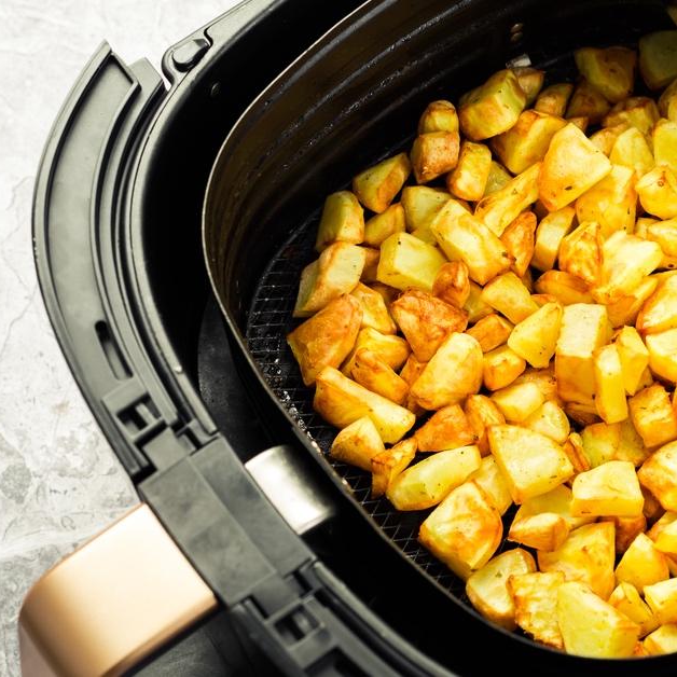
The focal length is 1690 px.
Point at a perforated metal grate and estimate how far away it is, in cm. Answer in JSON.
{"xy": [301, 410], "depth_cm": 56.2}
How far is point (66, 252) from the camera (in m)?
0.487
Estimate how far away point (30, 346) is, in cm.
70.1
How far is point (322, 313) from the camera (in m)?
0.556
